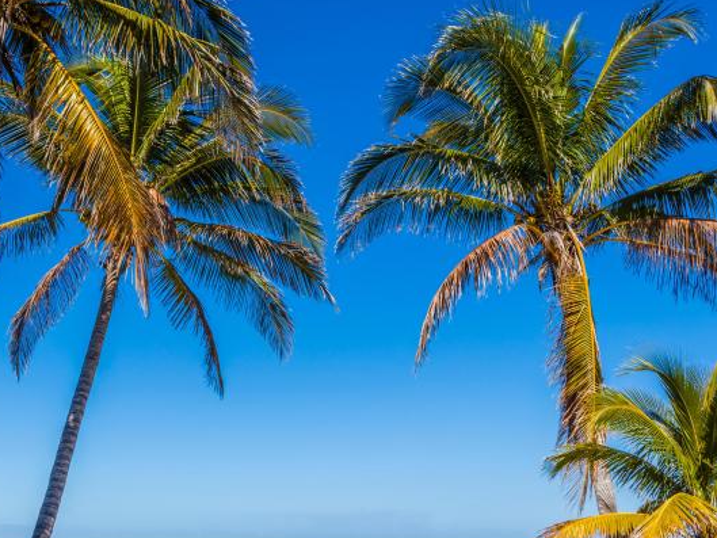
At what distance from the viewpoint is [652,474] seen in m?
10.8

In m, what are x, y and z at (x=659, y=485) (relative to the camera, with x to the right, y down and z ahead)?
(3.32, 2.41, 10.86)

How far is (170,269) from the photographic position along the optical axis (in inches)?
498

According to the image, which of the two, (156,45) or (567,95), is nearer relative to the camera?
(156,45)

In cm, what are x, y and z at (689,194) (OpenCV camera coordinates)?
(427, -96, 1292)

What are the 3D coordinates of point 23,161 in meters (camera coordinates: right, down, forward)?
(-4.35, -1.39, 12.29)

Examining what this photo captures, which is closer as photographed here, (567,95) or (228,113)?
(228,113)

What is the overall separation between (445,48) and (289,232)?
3182 mm

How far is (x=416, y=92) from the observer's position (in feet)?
45.1

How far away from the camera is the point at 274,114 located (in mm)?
13409

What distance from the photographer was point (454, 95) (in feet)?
44.2

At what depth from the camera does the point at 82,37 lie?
10.3 metres

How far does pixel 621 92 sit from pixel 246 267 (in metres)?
5.50

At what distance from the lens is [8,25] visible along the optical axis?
9748 mm

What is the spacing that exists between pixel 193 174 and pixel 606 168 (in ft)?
17.3

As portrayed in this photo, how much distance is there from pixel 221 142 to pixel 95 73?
1984 mm

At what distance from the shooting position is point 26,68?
10.4 m

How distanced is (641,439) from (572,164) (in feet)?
12.8

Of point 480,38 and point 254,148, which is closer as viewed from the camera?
point 254,148

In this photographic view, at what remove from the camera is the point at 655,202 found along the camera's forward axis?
13.1 metres

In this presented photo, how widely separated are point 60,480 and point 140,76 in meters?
4.88
